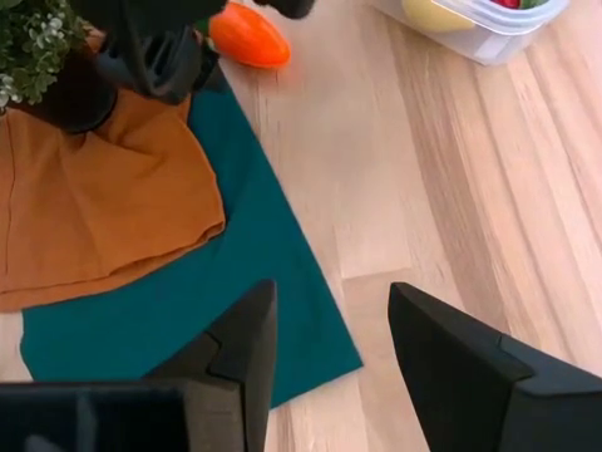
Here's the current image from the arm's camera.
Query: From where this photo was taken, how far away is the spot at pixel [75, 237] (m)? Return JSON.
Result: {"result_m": 0.315}
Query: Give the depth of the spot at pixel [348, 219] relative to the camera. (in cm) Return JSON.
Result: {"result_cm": 28.0}
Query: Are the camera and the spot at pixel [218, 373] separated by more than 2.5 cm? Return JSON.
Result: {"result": true}
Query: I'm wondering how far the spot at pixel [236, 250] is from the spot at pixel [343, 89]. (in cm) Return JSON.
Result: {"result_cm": 14.6}
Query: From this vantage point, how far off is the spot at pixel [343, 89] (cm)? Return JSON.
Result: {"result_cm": 31.3}
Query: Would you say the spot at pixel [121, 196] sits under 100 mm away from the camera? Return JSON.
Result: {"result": false}
